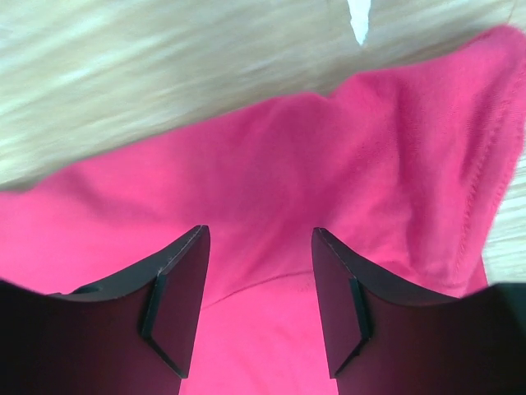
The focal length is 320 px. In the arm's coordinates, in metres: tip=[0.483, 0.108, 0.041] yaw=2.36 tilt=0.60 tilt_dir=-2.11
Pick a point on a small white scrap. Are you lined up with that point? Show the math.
Small white scrap: pixel (357, 18)
Spot straight below the gripper: (264, 222)
Error right in the picture ≈ 0.039 m
Error up in the picture ≈ 0.094 m
Picture right, in the arm's axes = (cos(yaw), sin(yaw)) = (cos(2.36), sin(2.36)) = (-0.710, 0.704)
Picture up, in the arm's axes = (-sin(yaw), cos(yaw)) = (-0.704, -0.710)
Move = error right * picture right + error up * picture up = 0.039 * (-0.710, 0.704) + 0.094 * (-0.704, -0.710) = (-0.094, -0.039) m
Target = tip + move = (0.483, 0.108) + (-0.094, -0.039) = (0.389, 0.069) m
Length of the move = sqrt((-0.094)^2 + (-0.039)^2) = 0.102 m
Lined up (within 0.02 m)? 0.102 >= 0.02, so no
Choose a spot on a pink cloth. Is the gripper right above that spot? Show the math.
Pink cloth: pixel (399, 162)
Spot straight below the gripper: (264, 222)
Error right in the picture ≈ 0.062 m
Error up in the picture ≈ 0.034 m
Picture right, in the arm's axes = (cos(yaw), sin(yaw)) = (cos(2.36), sin(2.36)) = (-0.710, 0.704)
Picture up, in the arm's axes = (-sin(yaw), cos(yaw)) = (-0.704, -0.710)
Move = error right * picture right + error up * picture up = 0.062 * (-0.710, 0.704) + 0.034 * (-0.704, -0.710) = (-0.068, 0.020) m
Target = tip + move = (0.483, 0.108) + (-0.068, 0.020) = (0.415, 0.128) m
Length of the move = sqrt((-0.068)^2 + 0.020^2) = 0.071 m
Lined up (within 0.02 m)? 0.071 >= 0.02, so no
